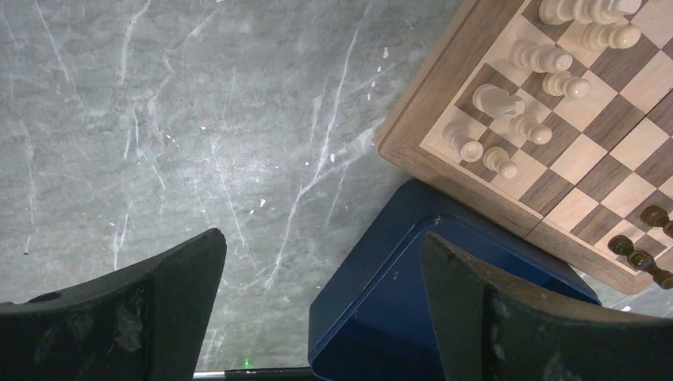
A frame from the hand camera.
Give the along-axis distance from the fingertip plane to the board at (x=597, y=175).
about 8.9 cm
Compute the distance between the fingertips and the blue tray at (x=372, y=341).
about 25.3 cm
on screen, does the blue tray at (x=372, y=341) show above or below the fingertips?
below
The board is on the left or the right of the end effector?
right
